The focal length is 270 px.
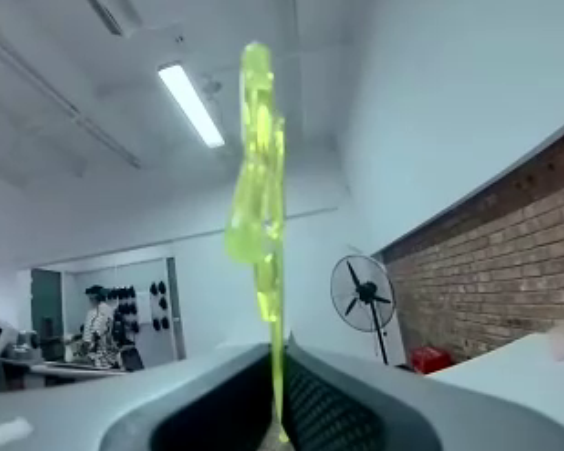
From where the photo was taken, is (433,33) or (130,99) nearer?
(433,33)

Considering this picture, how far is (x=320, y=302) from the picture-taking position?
325.5 centimetres

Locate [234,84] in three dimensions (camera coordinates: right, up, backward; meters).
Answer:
(-0.481, 1.423, -2.572)

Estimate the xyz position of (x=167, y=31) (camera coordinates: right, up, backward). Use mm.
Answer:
(-962, 1611, -1902)

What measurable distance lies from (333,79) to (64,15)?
2.488 meters

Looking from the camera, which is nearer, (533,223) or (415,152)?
(533,223)

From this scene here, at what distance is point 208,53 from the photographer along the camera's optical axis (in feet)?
7.205

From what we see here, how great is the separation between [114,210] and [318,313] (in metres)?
3.308

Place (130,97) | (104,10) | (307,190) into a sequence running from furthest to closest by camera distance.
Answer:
(307,190)
(130,97)
(104,10)

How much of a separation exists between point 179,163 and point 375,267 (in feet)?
10.097

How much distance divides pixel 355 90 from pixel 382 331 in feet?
7.600

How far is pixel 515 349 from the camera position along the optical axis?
856mm

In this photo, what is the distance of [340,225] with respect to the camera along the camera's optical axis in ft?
11.363

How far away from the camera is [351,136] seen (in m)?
2.840

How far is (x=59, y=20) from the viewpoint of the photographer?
4.903 ft

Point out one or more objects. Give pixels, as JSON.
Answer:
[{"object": "small pale pink cup", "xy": [555, 340]}, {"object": "stick", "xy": [256, 172]}]

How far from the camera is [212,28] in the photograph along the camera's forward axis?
1935 mm

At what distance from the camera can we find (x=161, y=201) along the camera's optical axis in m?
3.781
